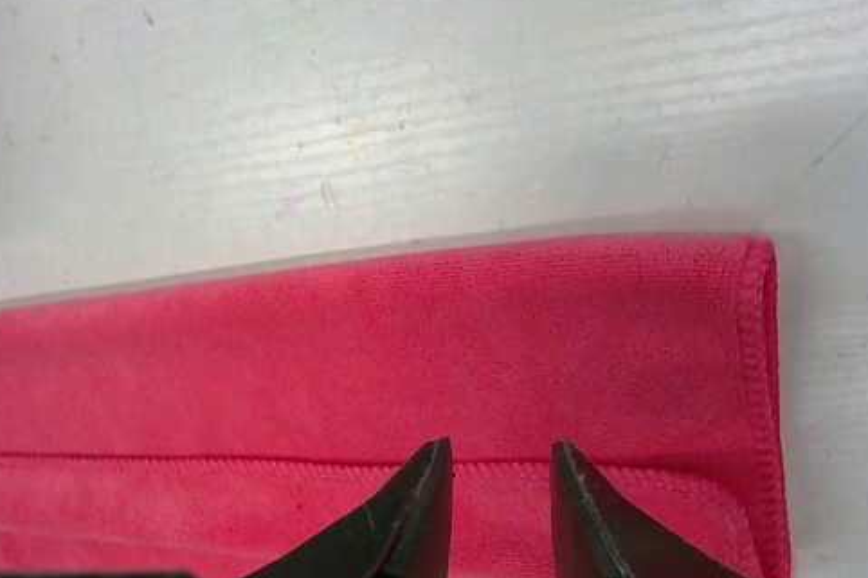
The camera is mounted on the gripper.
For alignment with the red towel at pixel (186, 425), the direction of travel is left.
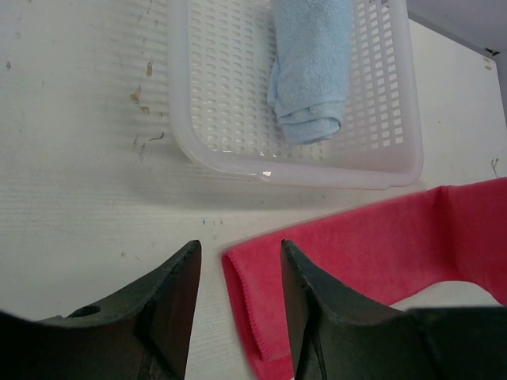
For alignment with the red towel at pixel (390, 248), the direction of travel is right.
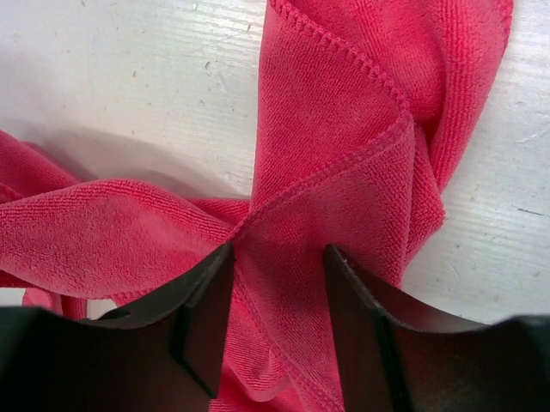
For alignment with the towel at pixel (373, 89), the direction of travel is right.
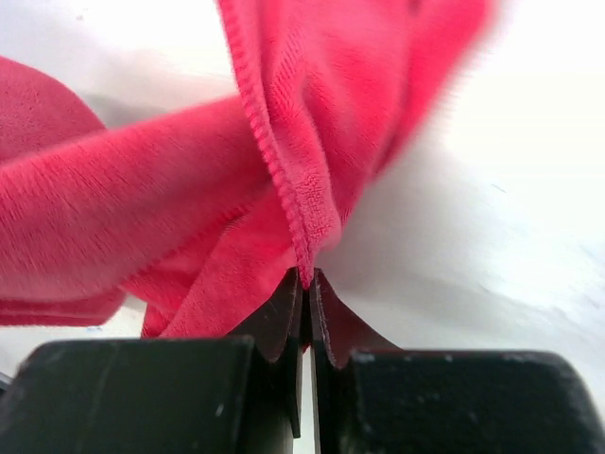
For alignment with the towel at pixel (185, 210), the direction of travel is left.
